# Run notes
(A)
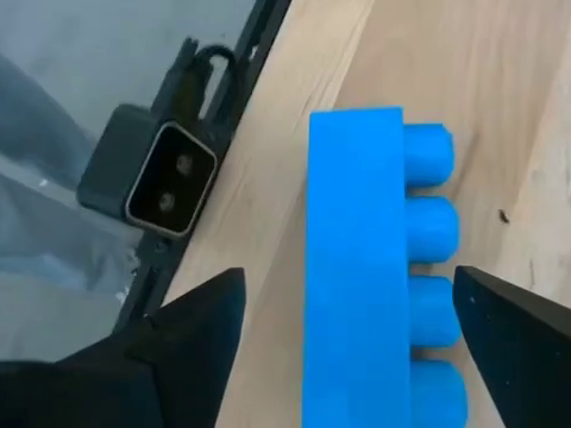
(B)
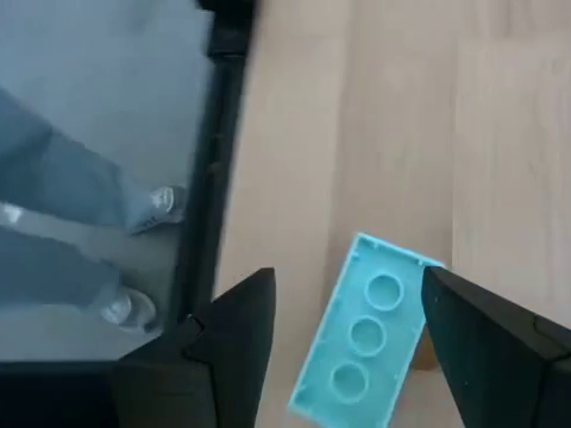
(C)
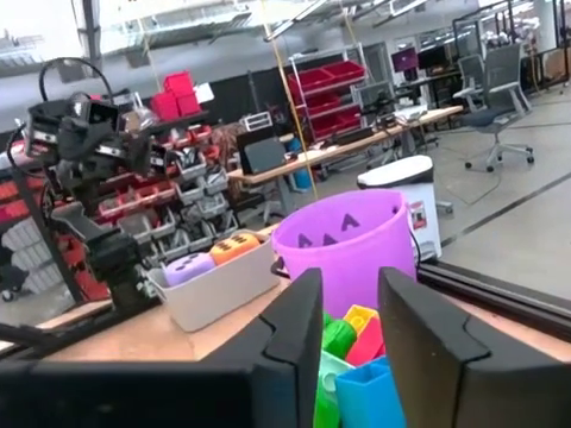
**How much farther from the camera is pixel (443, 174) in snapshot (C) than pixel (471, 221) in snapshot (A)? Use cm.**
400.8 cm.

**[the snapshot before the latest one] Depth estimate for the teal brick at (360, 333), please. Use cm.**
Approx. 12.7 cm.

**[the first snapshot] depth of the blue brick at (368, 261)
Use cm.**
Approx. 13.3 cm.

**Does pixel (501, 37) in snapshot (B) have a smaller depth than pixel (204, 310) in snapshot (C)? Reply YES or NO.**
YES.

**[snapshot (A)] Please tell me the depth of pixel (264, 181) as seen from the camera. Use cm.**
Approx. 18.9 cm.

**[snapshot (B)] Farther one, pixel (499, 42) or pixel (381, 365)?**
Pixel (499, 42).

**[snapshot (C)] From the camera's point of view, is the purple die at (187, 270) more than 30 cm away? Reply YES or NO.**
YES.

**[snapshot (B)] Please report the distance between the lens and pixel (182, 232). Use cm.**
Approx. 17.0 cm.

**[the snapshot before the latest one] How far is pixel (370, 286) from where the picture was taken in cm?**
Approx. 13.0 cm.

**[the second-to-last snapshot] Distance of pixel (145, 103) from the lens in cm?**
Approx. 102.1 cm.

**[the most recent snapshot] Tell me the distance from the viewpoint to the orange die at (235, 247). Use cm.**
Approx. 65.0 cm.

